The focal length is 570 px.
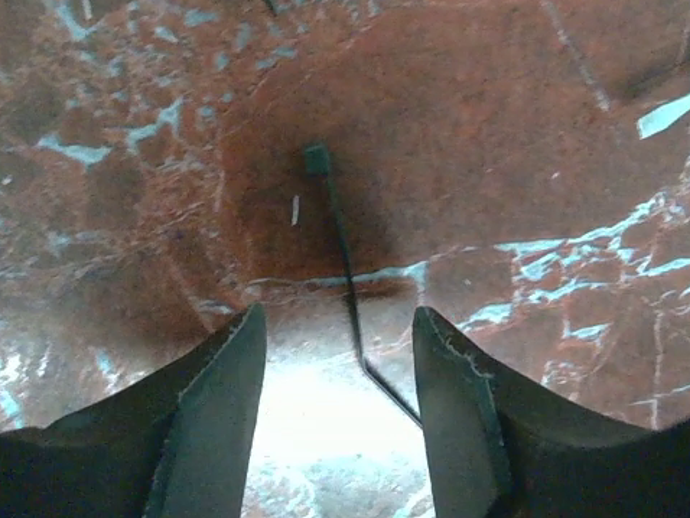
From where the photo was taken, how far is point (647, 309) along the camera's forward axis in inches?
7.14

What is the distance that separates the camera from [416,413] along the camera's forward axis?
6.79 inches

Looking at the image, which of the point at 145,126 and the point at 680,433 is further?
the point at 145,126

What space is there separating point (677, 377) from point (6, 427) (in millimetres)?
207

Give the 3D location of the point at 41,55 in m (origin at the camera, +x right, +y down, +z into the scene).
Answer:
(-0.067, -0.045, 0.123)

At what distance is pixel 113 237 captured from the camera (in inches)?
5.41

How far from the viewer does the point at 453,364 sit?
10.2 cm

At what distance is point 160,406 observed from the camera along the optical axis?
0.269 feet

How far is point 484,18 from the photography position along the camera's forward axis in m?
0.14

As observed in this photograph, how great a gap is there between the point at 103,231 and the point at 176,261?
19 millimetres

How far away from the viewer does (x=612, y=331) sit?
0.18m

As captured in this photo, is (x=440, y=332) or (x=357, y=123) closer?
(x=440, y=332)

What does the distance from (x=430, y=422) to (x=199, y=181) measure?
7.9cm

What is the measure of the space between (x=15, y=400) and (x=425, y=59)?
5.36 inches

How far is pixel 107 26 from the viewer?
12.4 cm

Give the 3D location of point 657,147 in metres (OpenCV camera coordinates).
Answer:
(0.092, -0.033, 0.165)

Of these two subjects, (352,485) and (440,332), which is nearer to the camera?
(440,332)
